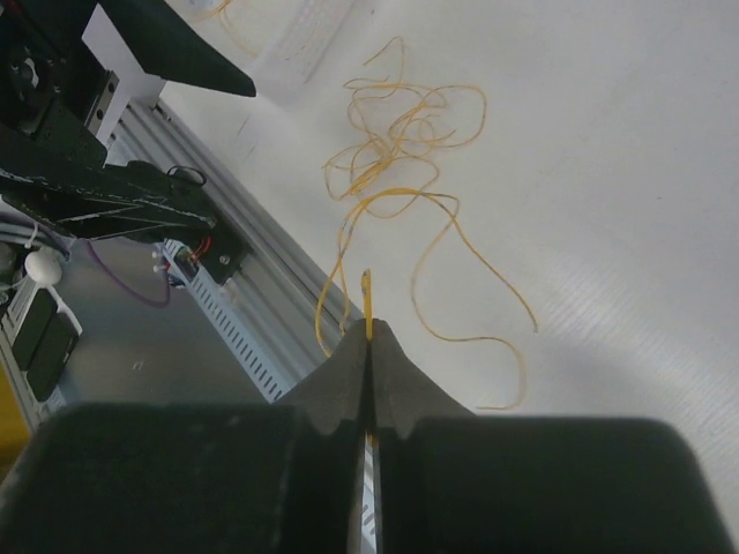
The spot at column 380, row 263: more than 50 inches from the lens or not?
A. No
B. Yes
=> A. No
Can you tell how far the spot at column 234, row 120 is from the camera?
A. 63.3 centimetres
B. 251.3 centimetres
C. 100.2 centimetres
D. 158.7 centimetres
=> A. 63.3 centimetres
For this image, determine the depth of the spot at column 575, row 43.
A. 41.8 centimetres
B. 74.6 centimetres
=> A. 41.8 centimetres
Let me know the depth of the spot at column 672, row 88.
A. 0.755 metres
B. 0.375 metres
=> B. 0.375 metres
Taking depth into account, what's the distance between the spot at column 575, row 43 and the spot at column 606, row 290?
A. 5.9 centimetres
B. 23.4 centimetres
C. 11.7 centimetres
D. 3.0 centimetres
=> B. 23.4 centimetres
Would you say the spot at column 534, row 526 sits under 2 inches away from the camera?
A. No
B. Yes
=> B. Yes
